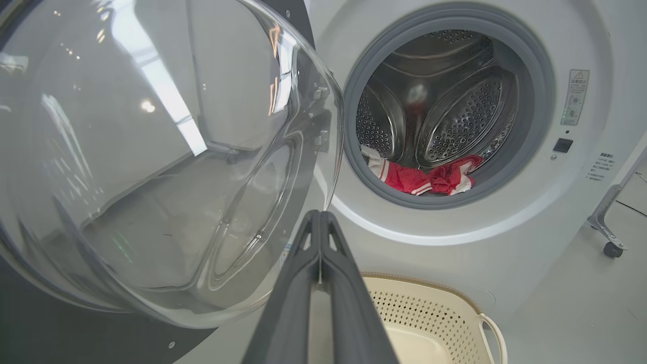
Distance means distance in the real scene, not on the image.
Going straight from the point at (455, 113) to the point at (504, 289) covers 392mm.
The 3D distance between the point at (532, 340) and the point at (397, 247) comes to 400mm.
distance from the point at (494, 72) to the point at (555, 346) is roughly 620mm
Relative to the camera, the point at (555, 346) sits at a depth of 531mm.
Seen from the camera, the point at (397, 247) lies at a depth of 504mm.
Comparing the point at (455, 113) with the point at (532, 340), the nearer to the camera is the point at (455, 113).
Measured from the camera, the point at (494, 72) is 376mm away.
